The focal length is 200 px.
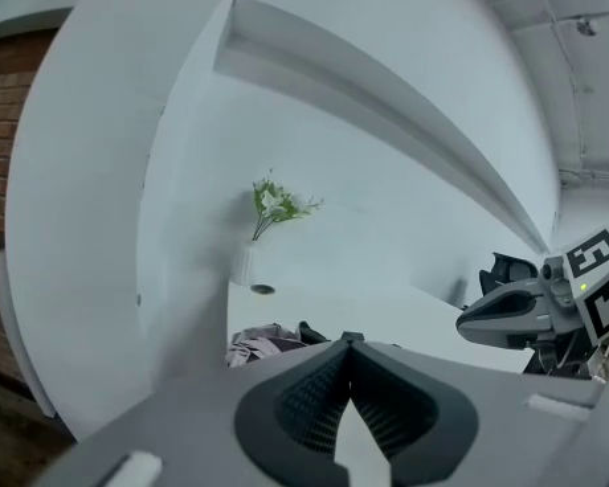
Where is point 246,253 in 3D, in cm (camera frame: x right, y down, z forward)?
(-15.1, 2.6, 52.7)

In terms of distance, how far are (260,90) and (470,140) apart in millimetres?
830

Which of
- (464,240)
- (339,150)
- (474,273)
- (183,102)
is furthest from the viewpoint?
(474,273)

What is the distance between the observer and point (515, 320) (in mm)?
119

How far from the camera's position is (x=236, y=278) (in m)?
0.543

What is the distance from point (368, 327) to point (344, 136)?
0.578m

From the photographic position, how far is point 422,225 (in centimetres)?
79.5

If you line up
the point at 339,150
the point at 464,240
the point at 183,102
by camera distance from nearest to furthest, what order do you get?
the point at 183,102 → the point at 339,150 → the point at 464,240

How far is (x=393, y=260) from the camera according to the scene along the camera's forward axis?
774mm

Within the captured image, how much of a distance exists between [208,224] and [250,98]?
367mm

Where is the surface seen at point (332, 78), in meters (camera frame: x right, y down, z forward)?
(0.070, -0.541, 0.540)

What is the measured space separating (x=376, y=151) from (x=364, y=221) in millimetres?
262

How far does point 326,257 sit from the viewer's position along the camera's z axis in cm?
66.9

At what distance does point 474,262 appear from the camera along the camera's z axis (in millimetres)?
1041

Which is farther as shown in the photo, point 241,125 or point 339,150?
point 339,150

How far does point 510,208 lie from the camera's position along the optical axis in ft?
3.646

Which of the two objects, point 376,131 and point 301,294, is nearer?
point 301,294

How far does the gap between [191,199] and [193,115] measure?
222 millimetres

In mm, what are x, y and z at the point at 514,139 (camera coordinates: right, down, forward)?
(1339, -710, 774)

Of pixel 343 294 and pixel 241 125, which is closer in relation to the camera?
pixel 241 125

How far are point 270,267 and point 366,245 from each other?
13.78 inches

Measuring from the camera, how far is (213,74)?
17.61 inches

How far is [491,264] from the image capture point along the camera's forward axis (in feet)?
3.824
